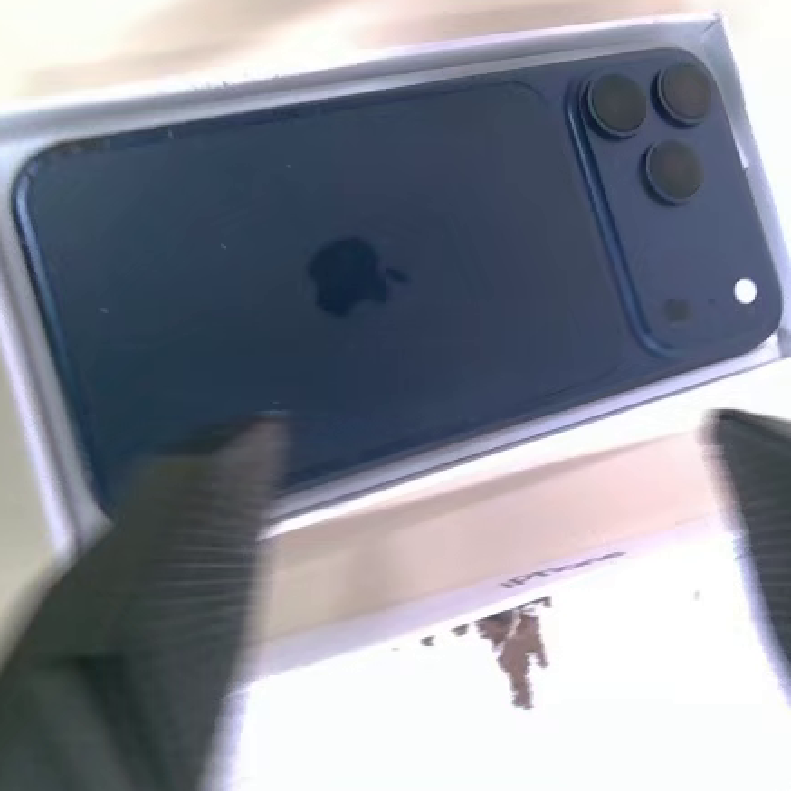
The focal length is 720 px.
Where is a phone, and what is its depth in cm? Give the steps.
Pixel: (355, 276)
Edge pixels: (49, 338), (756, 220)
Apparent span = √((756 − 49)² + (338 − 220)²) = 717 px
Physical span ≈ 16.4 cm
Depth = focal length × physical span ÷ apparent span = 720 × 16.4 ÷ 717 = 16.5 cm
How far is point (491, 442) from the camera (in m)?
0.159
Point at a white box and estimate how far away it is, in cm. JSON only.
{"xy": [0, 259], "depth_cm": 13.6}
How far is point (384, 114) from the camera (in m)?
0.155
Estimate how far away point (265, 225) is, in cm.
14.5
